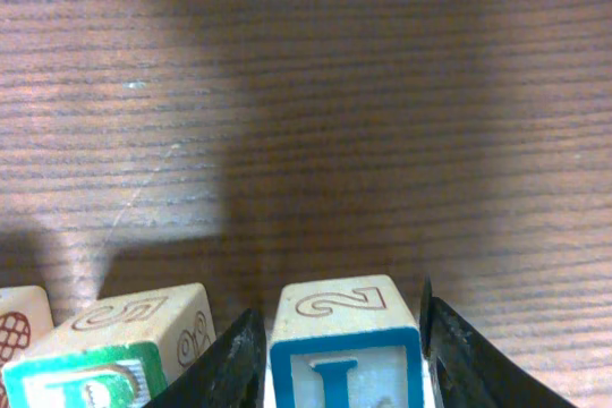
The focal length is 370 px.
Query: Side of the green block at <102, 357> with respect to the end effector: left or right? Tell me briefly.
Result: Left.
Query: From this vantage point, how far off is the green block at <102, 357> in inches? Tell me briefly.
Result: Approximately 2.7 in.
